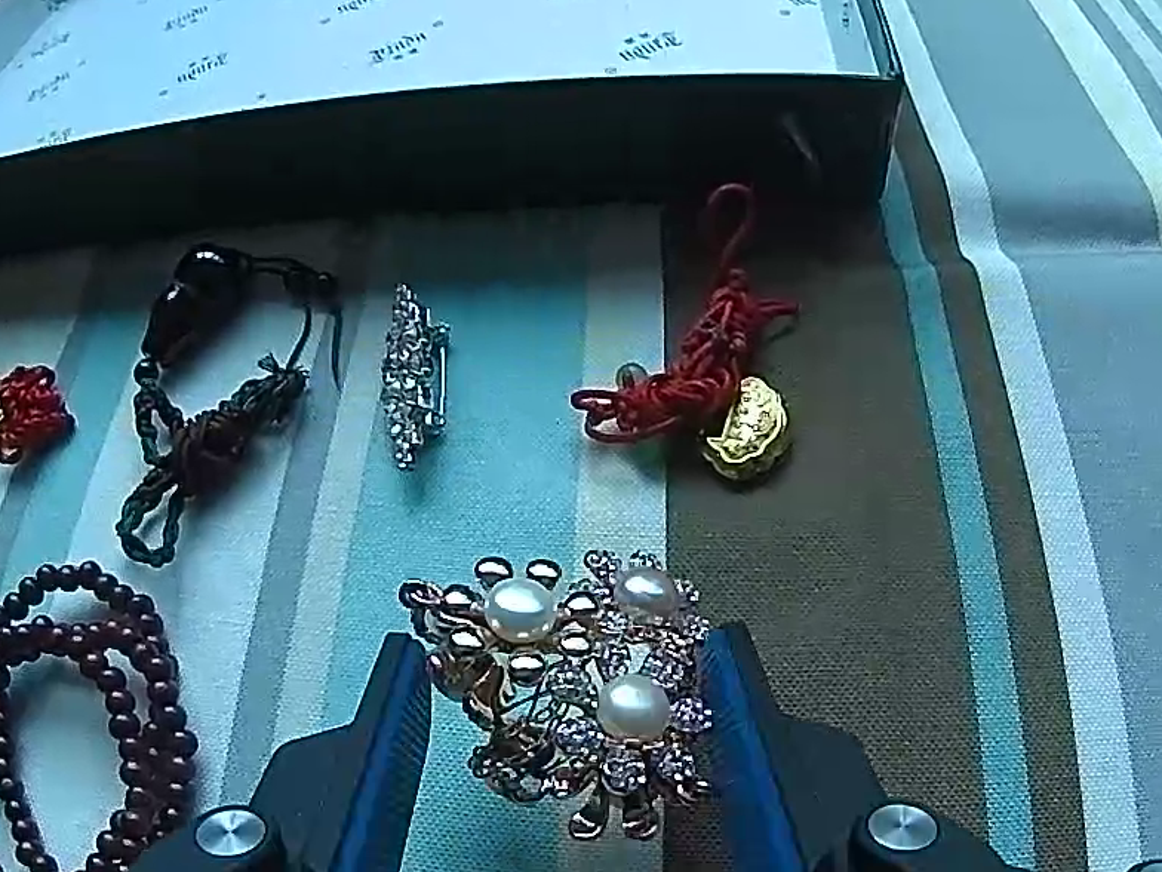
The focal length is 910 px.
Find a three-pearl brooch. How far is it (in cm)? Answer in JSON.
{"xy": [580, 685], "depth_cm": 11.6}
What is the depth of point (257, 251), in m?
0.21
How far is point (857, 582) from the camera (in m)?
0.15
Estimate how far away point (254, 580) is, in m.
0.16
